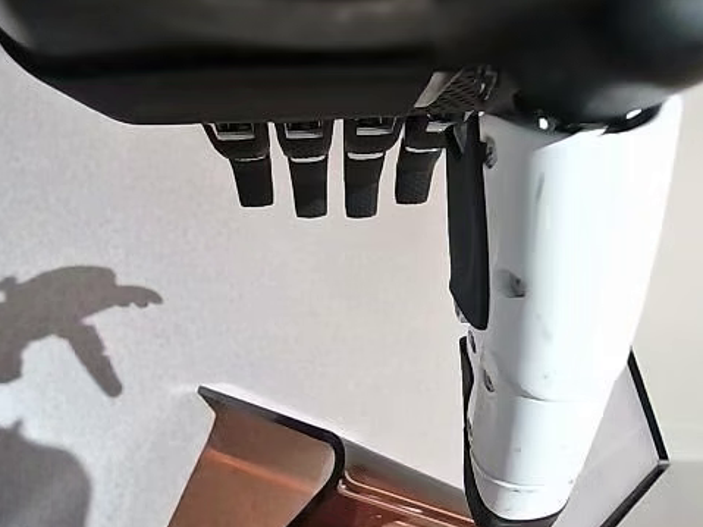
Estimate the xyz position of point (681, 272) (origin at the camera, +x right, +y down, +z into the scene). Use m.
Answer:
(0.975, 0.025, 1.445)

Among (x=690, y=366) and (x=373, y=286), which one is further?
(x=690, y=366)

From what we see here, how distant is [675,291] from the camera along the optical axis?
1460 mm

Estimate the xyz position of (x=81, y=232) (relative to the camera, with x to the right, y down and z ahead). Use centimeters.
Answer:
(-35.3, -4.0, 61.3)

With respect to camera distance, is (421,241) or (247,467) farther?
(421,241)

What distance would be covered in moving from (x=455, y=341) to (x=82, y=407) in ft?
2.335

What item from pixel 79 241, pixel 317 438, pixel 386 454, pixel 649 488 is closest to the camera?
pixel 317 438

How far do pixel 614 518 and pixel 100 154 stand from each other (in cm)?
137.3

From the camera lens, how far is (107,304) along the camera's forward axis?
2.026 feet

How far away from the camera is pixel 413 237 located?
101.4 cm

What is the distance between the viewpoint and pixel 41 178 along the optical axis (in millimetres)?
596

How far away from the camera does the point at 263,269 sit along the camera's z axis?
77.2 cm

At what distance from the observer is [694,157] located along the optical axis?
1.401 meters

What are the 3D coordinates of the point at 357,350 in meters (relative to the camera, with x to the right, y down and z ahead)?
(0.011, 0.155, 0.861)

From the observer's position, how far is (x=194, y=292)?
693 mm

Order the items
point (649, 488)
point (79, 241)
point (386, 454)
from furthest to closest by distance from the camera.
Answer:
point (649, 488)
point (386, 454)
point (79, 241)

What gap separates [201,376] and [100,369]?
13.4 cm

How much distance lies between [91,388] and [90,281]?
0.134 metres

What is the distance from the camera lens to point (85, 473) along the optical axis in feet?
1.871

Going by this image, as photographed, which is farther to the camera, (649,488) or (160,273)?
(649,488)

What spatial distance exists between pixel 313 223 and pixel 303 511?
530 millimetres

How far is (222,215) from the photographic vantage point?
744 millimetres

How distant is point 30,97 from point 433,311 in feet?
2.573
